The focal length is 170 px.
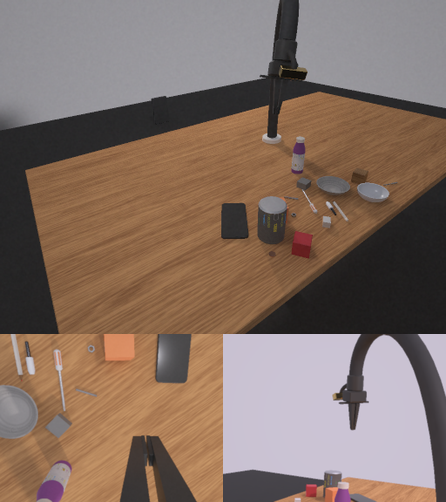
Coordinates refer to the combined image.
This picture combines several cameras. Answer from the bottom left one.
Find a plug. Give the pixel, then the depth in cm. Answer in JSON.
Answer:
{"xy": [29, 360], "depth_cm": 36.1}

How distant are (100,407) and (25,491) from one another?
0.870ft

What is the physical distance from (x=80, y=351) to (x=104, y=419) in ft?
0.502

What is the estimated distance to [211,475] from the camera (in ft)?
1.471

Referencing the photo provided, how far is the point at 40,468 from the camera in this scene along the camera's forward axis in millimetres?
424

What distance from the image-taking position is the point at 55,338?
1.198ft

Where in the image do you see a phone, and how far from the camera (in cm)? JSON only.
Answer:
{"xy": [173, 344], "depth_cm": 36.5}

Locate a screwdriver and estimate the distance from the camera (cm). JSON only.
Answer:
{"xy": [59, 369], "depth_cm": 36.6}

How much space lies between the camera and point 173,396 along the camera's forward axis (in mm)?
398

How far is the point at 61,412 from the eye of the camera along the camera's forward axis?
0.397m

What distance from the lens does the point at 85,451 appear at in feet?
1.375

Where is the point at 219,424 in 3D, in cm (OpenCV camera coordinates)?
(28.0, 1.8, 41.8)

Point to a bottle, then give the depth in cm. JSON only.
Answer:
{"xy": [51, 489], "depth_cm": 31.9}

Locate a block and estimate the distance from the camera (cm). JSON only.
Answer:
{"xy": [118, 342], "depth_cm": 31.8}

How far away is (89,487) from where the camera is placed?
0.439 m

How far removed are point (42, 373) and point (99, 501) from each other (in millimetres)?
333

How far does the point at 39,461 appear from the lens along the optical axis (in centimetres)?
42.0

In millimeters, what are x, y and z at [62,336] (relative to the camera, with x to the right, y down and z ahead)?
(-99, -166, 365)
